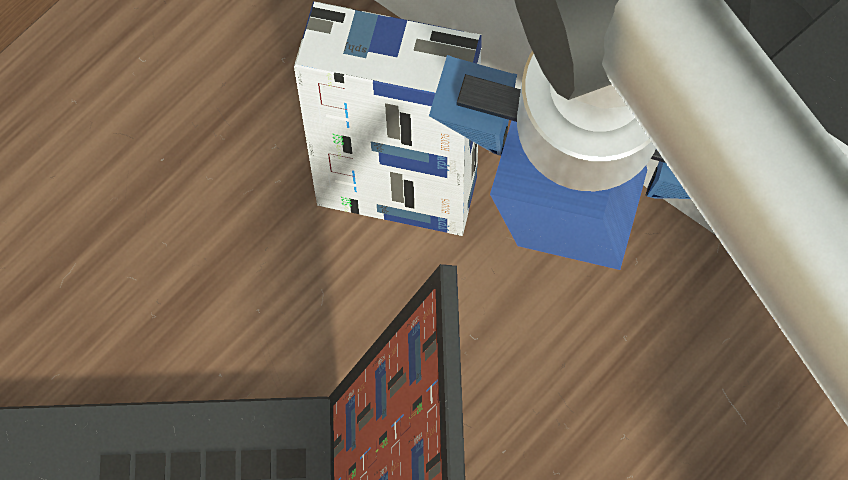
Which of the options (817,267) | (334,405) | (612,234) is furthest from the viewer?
(334,405)

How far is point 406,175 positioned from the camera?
0.983 m

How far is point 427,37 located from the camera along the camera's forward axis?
0.898m

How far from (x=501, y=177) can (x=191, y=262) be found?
24.6 cm

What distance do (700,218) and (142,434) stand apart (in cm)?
33.6

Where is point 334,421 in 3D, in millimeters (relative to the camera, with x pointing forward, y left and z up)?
(978, 48, -98)

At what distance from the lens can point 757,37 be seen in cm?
108.2

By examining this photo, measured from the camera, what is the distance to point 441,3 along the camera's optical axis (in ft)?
3.423

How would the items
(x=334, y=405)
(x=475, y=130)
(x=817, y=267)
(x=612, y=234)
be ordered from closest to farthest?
(x=817, y=267) < (x=475, y=130) < (x=612, y=234) < (x=334, y=405)

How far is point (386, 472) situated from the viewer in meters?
0.873

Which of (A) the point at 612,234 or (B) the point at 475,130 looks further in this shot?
(A) the point at 612,234

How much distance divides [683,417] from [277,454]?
0.732ft

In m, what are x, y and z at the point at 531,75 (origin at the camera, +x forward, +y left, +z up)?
(0.758, -0.045, 0.069)

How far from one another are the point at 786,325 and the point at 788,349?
1.575ft

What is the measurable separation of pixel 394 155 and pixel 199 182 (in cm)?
15.0

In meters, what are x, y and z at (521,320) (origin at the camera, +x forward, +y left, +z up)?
(1.022, -0.055, -0.045)

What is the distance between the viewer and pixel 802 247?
1.767 feet

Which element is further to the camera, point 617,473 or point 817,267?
point 617,473

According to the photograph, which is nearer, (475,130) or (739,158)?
(739,158)

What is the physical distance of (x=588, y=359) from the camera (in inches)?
39.88

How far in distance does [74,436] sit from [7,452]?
0.037 meters

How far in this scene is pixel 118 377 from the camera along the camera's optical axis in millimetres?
1012

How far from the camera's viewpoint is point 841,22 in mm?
1058
